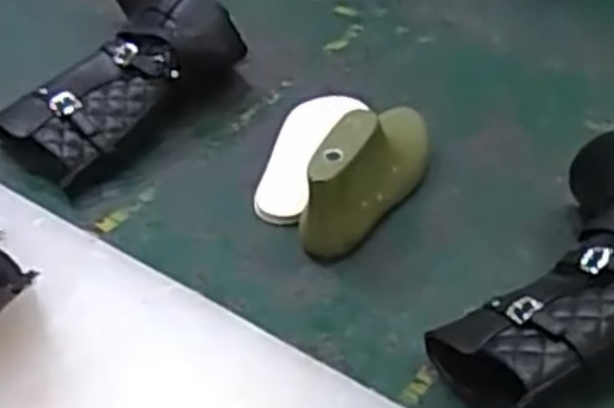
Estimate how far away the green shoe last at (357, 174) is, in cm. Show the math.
Opposite edges: (424, 118), (301, 241)
Actual span ≈ 13.6 cm
Span in pixels = √((424 - 301)² + (241 - 118)²) = 174 px
Focal length ≈ 850 px
Distance = focal length × actual span / span in pixels = 850 × 13.6 / 174 = 66.4 cm
